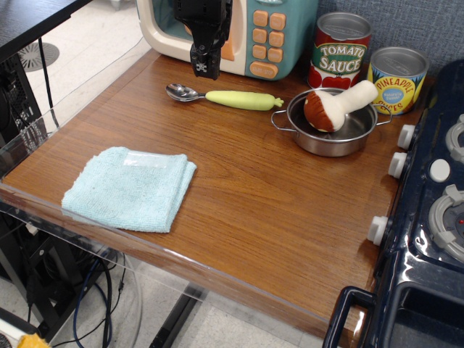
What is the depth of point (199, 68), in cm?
44.9
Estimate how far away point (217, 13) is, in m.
0.424
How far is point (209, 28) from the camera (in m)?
0.437
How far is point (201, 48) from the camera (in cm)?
42.7
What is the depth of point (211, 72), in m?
0.481
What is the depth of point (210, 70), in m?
0.478
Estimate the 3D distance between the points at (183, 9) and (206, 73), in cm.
7.7
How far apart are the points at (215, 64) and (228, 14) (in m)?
0.068
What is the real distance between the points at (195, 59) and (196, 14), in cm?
4.4
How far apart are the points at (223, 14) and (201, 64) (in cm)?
5.7
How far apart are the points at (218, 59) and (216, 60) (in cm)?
0.4
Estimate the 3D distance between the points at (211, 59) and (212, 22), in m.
0.036
